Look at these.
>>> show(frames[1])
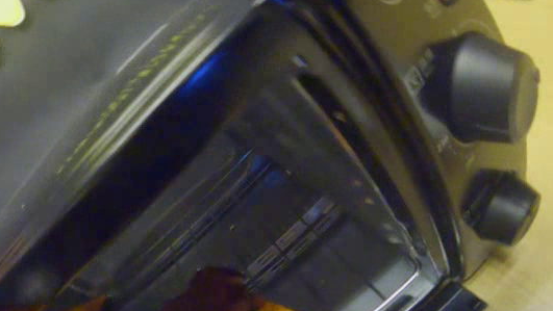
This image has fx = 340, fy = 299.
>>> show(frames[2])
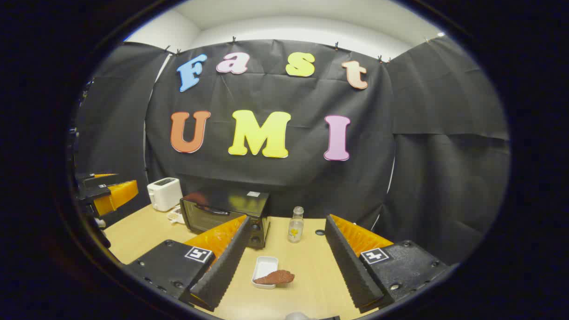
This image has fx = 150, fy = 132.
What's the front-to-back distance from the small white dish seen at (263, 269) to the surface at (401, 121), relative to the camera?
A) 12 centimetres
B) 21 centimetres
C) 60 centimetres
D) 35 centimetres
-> D
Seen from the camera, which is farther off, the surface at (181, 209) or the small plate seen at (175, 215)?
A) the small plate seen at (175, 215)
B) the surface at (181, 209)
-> A
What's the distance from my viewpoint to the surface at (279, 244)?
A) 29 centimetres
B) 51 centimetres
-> B
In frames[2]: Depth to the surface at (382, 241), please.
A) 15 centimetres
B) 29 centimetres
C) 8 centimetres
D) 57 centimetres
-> C
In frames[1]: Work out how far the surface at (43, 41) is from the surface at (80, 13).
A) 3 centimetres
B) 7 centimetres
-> B
